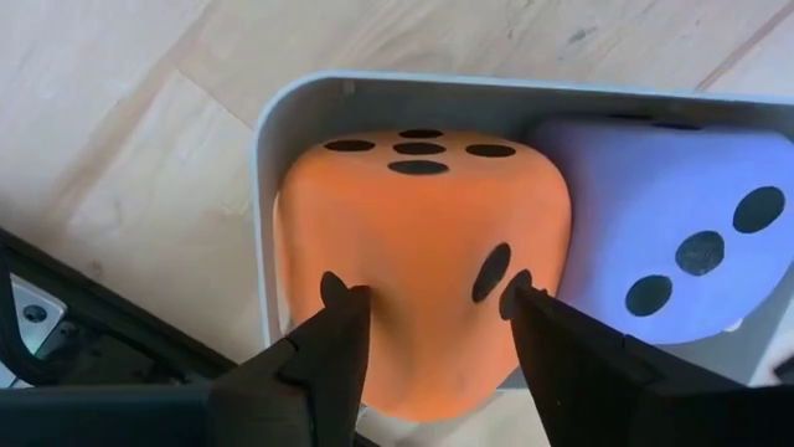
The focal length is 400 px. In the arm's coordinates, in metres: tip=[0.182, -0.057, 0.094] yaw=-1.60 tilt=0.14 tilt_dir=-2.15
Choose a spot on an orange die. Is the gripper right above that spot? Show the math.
Orange die: at (416, 253)
Going straight down, the gripper lands at: (437, 297)
Gap right in the picture: about -0.006 m
Gap up in the picture: about 0.015 m
Picture right, in the arm's axes = (cos(yaw), sin(yaw)) = (cos(-1.60), sin(-1.60)) = (-0.029, -1.000)
Picture up, in the arm's axes = (-sin(yaw), cos(yaw)) = (1.000, -0.029)
Move = gap right * picture right + gap up * picture up = -0.006 * (-0.029, -1.000) + 0.015 * (1.000, -0.029) = (0.015, 0.006) m
Target = tip + move = (0.182, -0.057) + (0.015, 0.006) = (0.197, -0.051) m
Length of the move = sqrt(0.015^2 + 0.006^2) = 0.016 m
Lined up (within 0.02 m)? 0.016 < 0.02, so yes
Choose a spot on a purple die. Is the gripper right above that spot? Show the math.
Purple die: at (676, 242)
Going straight down, the gripper lands at: (437, 297)
Gap right in the picture: about 0.083 m
Gap up in the picture: about 0.004 m
Picture right, in the arm's axes = (cos(yaw), sin(yaw)) = (cos(-1.60), sin(-1.60)) = (-0.029, -1.000)
Picture up, in the arm's axes = (-sin(yaw), cos(yaw)) = (1.000, -0.029)
Move = gap right * picture right + gap up * picture up = 0.083 * (-0.029, -1.000) + 0.004 * (1.000, -0.029) = (0.002, -0.083) m
Target = tip + move = (0.182, -0.057) + (0.002, -0.083) = (0.184, -0.140) m
Length of the move = sqrt(0.002^2 + (-0.083)^2) = 0.083 m
Lined up (within 0.02 m)? 0.083 >= 0.02, so no
